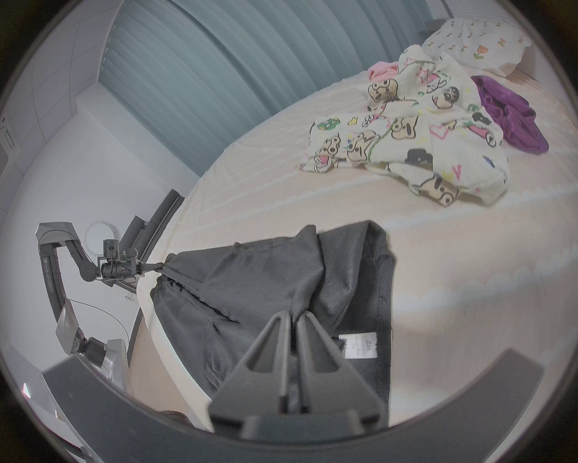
closer to camera (the spot at (x=295, y=244) vs the spot at (x=181, y=156)) ... the spot at (x=295, y=244)
lens-to-spot at (x=215, y=360) distance ... 141 mm
camera-nearest of the spot at (x=393, y=219) and the spot at (x=163, y=163) ... the spot at (x=393, y=219)
the spot at (x=362, y=185) vs the spot at (x=248, y=114) nearer ... the spot at (x=362, y=185)
estimated 3D distance, the spot at (x=248, y=114) to the spot at (x=215, y=360) ... 1789 mm
